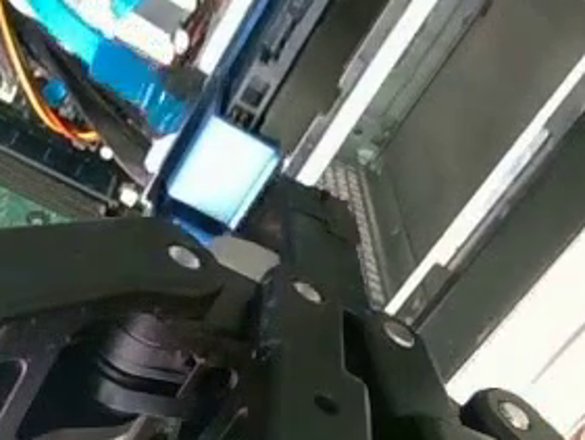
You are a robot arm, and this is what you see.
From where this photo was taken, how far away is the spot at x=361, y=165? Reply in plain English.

379 mm from the camera.

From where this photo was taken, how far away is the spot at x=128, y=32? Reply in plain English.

364 mm from the camera.

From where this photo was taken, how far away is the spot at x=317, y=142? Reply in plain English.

227 mm from the camera.

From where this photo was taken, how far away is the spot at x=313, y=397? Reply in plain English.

91 mm from the camera.

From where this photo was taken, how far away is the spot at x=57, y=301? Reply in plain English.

90 mm from the camera.

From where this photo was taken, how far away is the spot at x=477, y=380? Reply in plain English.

462 mm from the camera.

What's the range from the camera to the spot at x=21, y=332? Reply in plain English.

I'd say 87 mm.

